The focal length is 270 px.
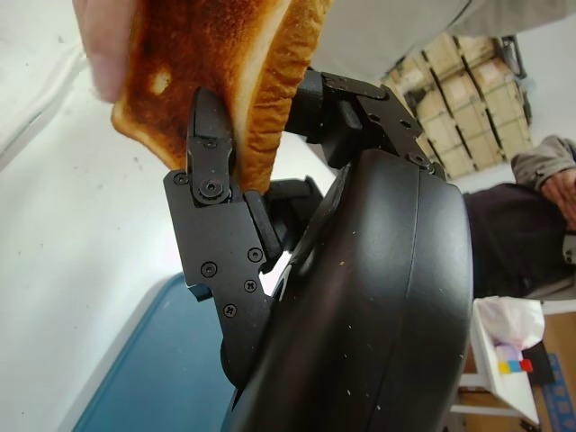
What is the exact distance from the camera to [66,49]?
0.219 metres

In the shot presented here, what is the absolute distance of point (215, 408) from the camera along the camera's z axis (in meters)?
0.205

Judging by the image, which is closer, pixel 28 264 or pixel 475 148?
pixel 28 264

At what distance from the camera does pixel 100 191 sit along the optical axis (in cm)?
20.2

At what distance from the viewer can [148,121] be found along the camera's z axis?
4.48 inches

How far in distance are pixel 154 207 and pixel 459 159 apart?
3.048 meters

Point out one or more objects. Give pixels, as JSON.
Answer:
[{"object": "slice", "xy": [226, 63]}]

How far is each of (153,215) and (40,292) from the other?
8.8 centimetres

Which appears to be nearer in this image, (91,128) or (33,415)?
(33,415)

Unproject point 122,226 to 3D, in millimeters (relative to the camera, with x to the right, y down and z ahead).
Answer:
(-118, 12, 205)

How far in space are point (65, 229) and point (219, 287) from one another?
16.7 centimetres

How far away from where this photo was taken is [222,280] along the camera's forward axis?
2.75 inches

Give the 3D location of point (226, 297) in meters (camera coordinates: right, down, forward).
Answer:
(-0.013, 0.022, 0.069)

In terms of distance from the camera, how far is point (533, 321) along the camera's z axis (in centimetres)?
121.1

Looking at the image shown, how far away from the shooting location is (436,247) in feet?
0.206

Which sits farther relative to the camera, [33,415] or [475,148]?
[475,148]

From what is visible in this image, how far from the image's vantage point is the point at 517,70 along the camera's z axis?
2.055 m
